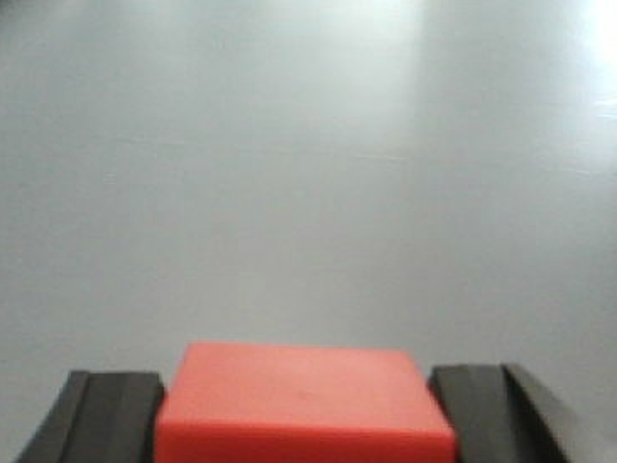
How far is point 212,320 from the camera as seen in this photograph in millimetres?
1554

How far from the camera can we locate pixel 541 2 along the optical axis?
2.543 m

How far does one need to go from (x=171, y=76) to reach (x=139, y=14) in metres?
0.447

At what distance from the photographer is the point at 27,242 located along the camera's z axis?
1.758 m

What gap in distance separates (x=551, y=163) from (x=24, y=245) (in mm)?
1166

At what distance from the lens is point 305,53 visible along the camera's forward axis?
7.762ft

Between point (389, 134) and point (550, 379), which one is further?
point (389, 134)

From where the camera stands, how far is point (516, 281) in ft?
5.241

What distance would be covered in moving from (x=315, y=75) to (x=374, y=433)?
2218 millimetres

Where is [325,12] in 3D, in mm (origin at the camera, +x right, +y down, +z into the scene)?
(53, -682, 2568)

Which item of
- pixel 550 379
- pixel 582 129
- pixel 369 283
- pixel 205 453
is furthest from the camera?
pixel 582 129

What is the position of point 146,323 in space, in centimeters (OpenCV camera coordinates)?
(-30.1, 17.1, 155.5)

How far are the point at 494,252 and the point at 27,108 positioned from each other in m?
1.284

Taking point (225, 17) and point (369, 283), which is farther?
point (225, 17)

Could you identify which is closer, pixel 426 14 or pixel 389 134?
pixel 389 134

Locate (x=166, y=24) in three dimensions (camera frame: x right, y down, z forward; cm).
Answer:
(-43.9, -64.4, 255.8)

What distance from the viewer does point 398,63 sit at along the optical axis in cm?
229.4

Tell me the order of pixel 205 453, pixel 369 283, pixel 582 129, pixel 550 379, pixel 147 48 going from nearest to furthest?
pixel 205 453 → pixel 550 379 → pixel 369 283 → pixel 582 129 → pixel 147 48

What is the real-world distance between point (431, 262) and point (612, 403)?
42.9 cm

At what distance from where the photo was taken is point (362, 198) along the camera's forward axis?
1821mm

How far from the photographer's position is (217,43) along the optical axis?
2439mm

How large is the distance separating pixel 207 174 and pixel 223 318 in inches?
18.51

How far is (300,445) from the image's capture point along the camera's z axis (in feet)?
0.306
